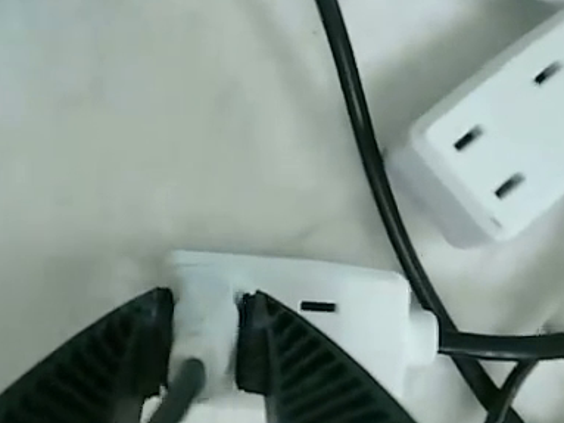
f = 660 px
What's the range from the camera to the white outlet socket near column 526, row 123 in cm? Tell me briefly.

12.9 centimeters, roughly.

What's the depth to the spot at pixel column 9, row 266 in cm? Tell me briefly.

I'd say 13.4 centimeters.

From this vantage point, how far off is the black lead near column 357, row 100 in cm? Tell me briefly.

Somewhere near 13.8 centimeters.

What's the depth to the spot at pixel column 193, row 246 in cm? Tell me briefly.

Around 13.9 centimeters.

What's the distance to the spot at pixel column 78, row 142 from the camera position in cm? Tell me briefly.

Depth: 13.7 centimeters.

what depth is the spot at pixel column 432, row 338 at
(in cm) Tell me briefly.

13.7 centimeters, roughly.

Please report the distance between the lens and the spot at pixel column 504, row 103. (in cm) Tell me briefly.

The camera is 12.9 centimeters from the spot at pixel column 504, row 103.

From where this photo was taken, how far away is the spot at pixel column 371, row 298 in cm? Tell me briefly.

13.4 centimeters, roughly.

